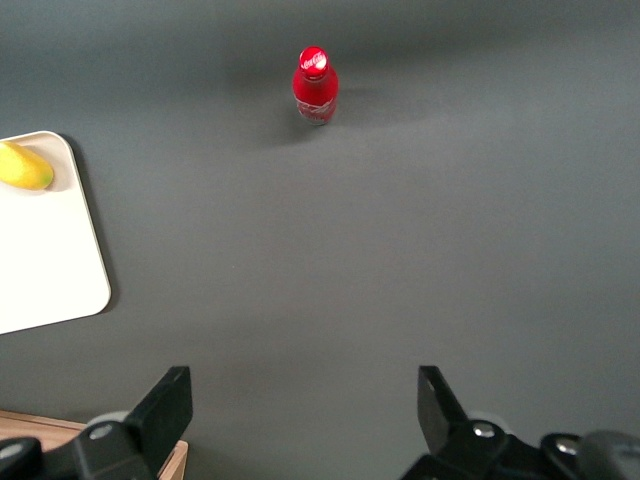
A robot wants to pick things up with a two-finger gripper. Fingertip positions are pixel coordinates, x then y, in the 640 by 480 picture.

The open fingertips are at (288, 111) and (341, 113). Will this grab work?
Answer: No

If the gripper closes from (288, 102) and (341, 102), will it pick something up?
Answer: No

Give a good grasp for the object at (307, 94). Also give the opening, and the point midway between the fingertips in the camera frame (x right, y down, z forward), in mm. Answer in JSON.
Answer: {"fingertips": [[287, 82], [340, 80]], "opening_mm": 54, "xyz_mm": [-11, -162, 390]}

